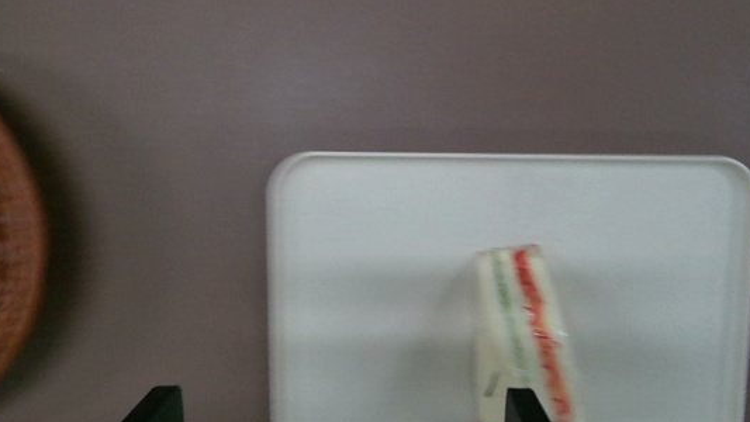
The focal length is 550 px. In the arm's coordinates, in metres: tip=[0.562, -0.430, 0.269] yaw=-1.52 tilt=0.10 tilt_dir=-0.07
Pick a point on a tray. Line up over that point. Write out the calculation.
Tray: pixel (359, 298)
Spot straight below the gripper: (368, 264)
Offset right in the picture: about -0.007 m
Offset up in the picture: about -0.028 m
Picture right, in the arm's axes = (cos(yaw), sin(yaw)) = (cos(-1.52), sin(-1.52)) = (0.051, -0.999)
Picture up, in the arm's axes = (-sin(yaw), cos(yaw)) = (0.999, 0.051)
Move = offset right * picture right + offset up * picture up = -0.007 * (0.051, -0.999) + (-0.028) * (0.999, 0.051) = (-0.028, 0.006) m
Goal = tip + move = (0.562, -0.430) + (-0.028, 0.006) = (0.534, -0.424) m
Length of the move = sqrt((-0.028)^2 + 0.006^2) = 0.029 m
Lined up before the move (within 0.02 m)? 0.029 >= 0.02, so no
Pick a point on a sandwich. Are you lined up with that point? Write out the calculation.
Sandwich: pixel (526, 341)
Spot straight below the gripper: (368, 264)
Offset right in the picture: about 0.115 m
Offset up in the picture: about -0.051 m
Picture right, in the arm's axes = (cos(yaw), sin(yaw)) = (cos(-1.52), sin(-1.52)) = (0.051, -0.999)
Picture up, in the arm's axes = (-sin(yaw), cos(yaw)) = (0.999, 0.051)
Move = offset right * picture right + offset up * picture up = 0.115 * (0.051, -0.999) + (-0.051) * (0.999, 0.051) = (-0.045, -0.117) m
Goal = tip + move = (0.562, -0.430) + (-0.045, -0.117) = (0.517, -0.547) m
Length of the move = sqrt((-0.045)^2 + (-0.117)^2) = 0.125 m
Lined up (within 0.02 m)? 0.125 >= 0.02, so no
